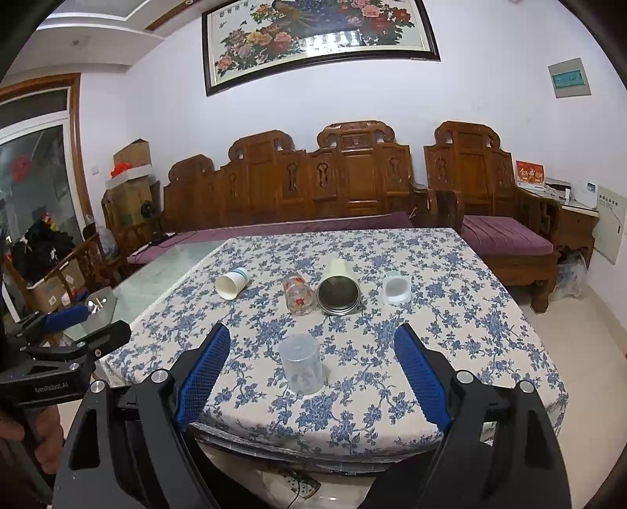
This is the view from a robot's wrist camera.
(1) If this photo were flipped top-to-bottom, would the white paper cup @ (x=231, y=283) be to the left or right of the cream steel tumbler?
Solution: left
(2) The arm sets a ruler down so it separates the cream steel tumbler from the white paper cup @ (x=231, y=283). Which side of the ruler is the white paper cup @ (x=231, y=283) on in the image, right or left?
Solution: left
